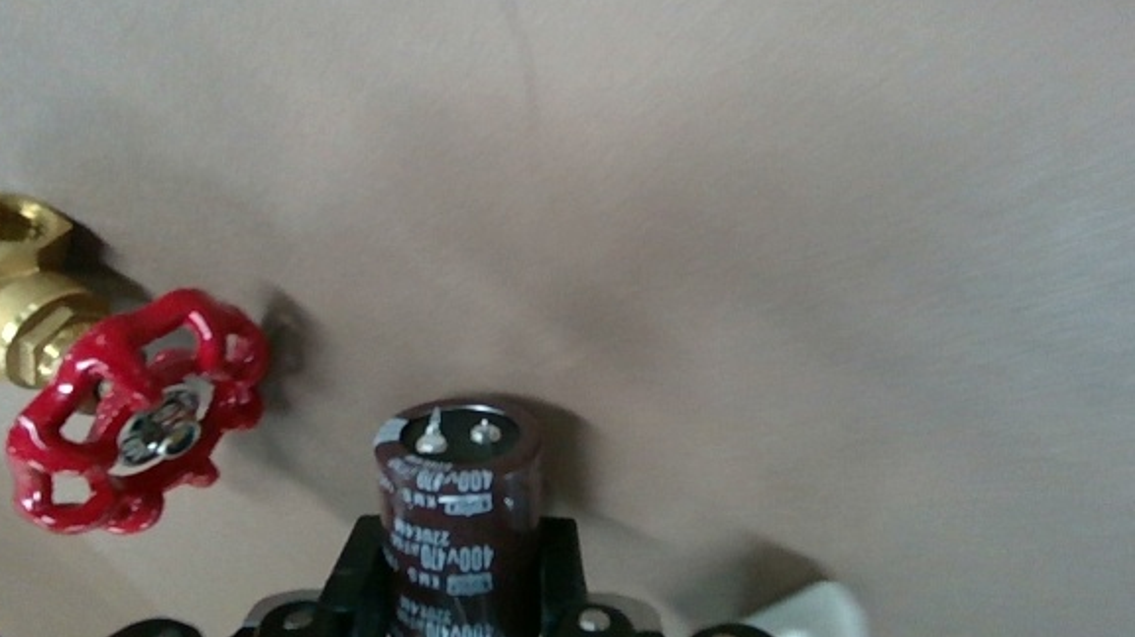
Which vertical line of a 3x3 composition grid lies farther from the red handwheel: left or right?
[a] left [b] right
[b] right
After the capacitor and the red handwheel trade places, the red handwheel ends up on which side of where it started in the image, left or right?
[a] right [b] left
[a] right
